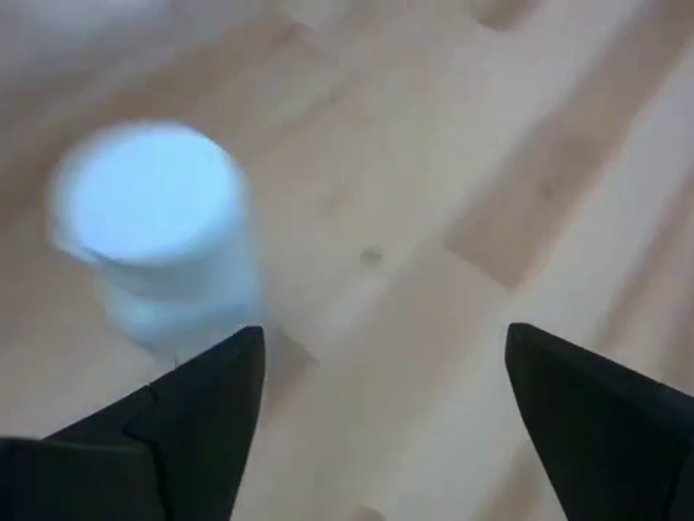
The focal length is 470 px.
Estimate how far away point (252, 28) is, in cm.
26.4
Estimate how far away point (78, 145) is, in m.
0.213
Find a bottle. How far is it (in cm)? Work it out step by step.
Position in the image: (156, 216)
Edges: (96, 271), (244, 195)
Size in the image = √((244 - 96)² + (271 - 195)²) = 166 px
Actual size ≈ 3.8 cm
Depth = focal length · actual size / size in the image = 470 · 3.8 / 166 = 10.8 cm
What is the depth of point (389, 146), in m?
0.229
